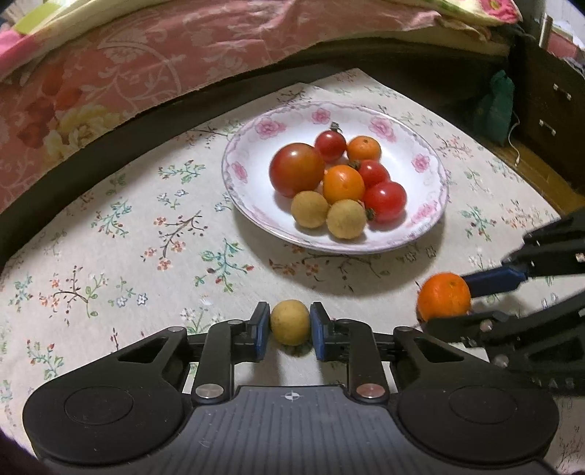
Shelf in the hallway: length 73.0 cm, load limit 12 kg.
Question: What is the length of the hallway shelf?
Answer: 73.0 cm

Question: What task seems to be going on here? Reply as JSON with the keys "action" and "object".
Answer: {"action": "picking up", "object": "small round tan fruit"}

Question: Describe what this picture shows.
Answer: A black gripper closes around a small tan round item on a floral surface, near a bowl of small round fruits or vegetables, while another black gripper at the right is by an orange one.

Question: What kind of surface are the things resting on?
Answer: A table with a floral covering

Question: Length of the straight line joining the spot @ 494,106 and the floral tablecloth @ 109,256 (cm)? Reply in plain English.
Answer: It's about 112.9 centimetres.

